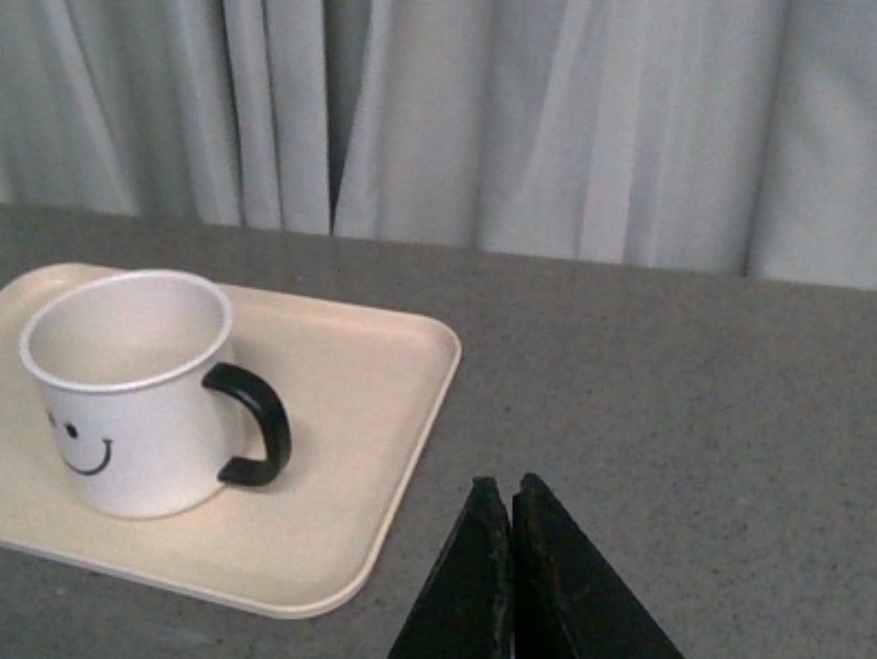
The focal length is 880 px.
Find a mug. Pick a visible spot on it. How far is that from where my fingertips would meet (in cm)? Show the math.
Where the fingertips would meet: pixel (507, 502), depth ≈ 10.0 cm
Mug: pixel (144, 394), depth ≈ 36.9 cm
Forward = object depth − fingertip depth = 36.9 − 10.0 = 26.9 cm
Right of the fingertips ≈ -13.1 cm
Down from the fingertips ≈ 1.5 cm
Straight-line distance = √(forward² + right² + down²) = √(26.9² + (-13.1)² + 1.5²) = 30.0 cm
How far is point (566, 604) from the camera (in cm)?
7.6
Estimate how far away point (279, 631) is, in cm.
36.7
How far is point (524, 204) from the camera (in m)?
0.612
